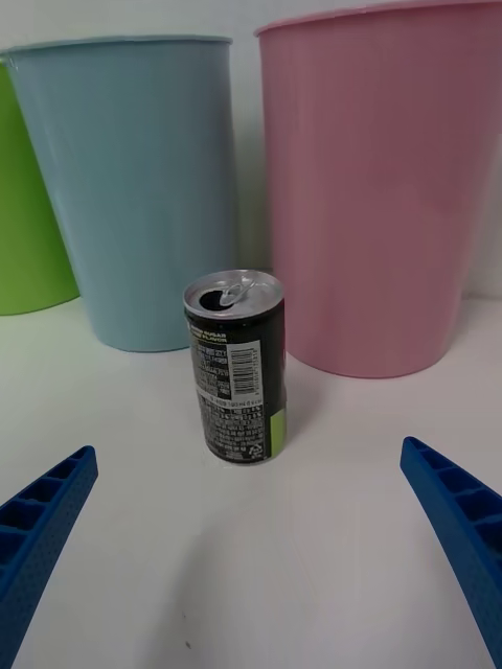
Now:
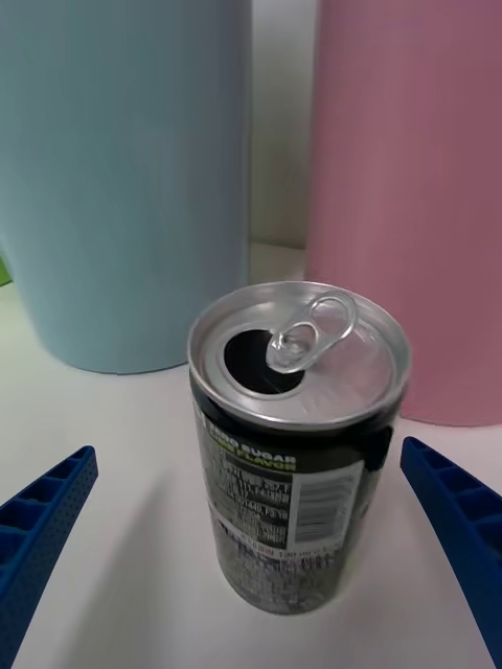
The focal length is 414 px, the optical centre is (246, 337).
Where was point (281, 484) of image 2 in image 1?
[222, 351]
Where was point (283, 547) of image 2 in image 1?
[230, 398]
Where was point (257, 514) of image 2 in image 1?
[215, 376]
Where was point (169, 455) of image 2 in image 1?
[179, 394]
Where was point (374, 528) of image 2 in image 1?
[302, 428]
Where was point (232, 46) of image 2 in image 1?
[217, 148]
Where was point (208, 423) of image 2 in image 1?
[190, 324]
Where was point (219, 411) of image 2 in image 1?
[194, 315]
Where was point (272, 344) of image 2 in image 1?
[222, 295]
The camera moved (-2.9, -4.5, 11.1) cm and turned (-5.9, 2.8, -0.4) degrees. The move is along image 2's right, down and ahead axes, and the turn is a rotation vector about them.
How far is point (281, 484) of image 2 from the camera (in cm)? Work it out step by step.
In image 1: (222, 351)
Lens distortion: small
With the camera's turn undone = (222, 351) rotated by (5.9, -2.8, 0.4) degrees = (202, 308)
Disparity in y = 308 - 484 = -176 px
Pixels from centre = 308 - 337 = -29 px
Depth = (focal length × move down - pixels from centre × move ahead) / disparity = (414 × (-4.5) - (-29) × 11.1) / (-176) = (-1863 - (-321.9)) / (-176) = -1541.1 / (-176) = 8.8 cm
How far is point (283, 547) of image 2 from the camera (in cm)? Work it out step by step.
In image 1: (230, 398)
Lens distortion: small
With the camera's turn undone = (230, 398) rotated by (5.9, -2.8, 0.4) degrees = (210, 355)
Disparity in y = 355 - 547 = -192 px
Pixels from centre = 355 - 337 = 18 px
Depth = (focal length × move down - pixels from centre × move ahead) / disparity = (414 × (-4.5) - 18 × 11.1) / (-192) = (-1863 - 199.8) / (-192) = -2062.8 / (-192) = 10.7 cm
